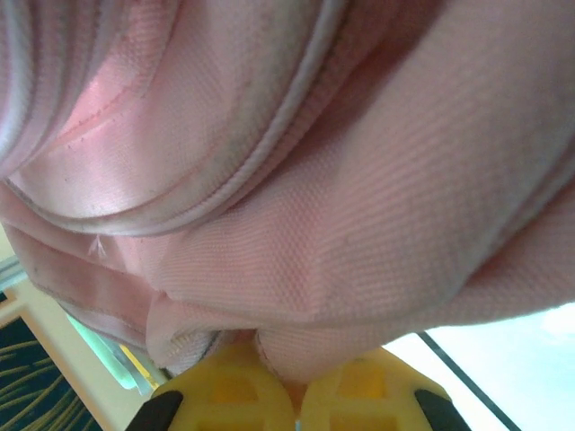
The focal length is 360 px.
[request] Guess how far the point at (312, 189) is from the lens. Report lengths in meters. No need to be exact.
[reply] about 0.06 m
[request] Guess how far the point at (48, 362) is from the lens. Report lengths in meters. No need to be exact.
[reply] about 0.69 m
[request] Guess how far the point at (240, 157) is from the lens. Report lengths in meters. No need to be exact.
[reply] about 0.06 m
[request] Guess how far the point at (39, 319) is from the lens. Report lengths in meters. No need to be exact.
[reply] about 0.72 m
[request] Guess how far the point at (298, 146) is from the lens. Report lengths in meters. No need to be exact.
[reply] about 0.06 m
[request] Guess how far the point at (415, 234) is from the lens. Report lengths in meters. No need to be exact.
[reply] about 0.05 m
